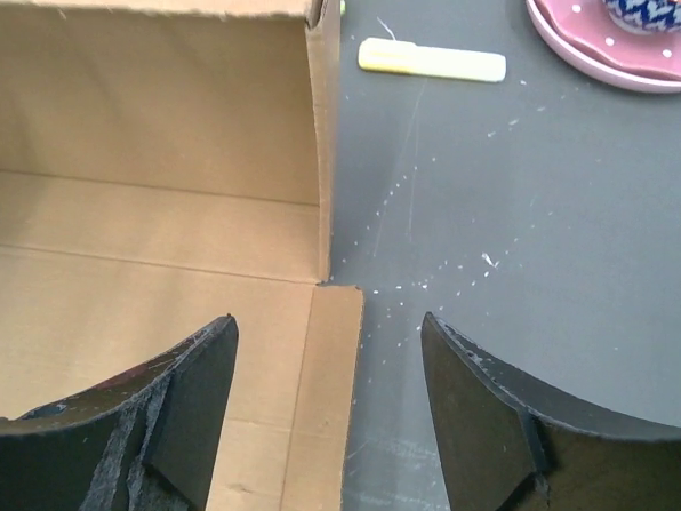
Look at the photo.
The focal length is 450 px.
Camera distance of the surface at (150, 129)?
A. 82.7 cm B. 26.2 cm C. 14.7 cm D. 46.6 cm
B
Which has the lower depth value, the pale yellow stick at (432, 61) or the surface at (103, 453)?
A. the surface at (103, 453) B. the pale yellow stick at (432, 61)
A
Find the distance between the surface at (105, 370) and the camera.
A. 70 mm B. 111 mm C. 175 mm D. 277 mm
D
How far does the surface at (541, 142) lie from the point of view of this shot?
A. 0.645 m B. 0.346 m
B
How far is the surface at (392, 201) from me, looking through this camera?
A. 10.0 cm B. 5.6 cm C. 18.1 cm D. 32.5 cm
D
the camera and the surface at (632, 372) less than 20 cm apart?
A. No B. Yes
A
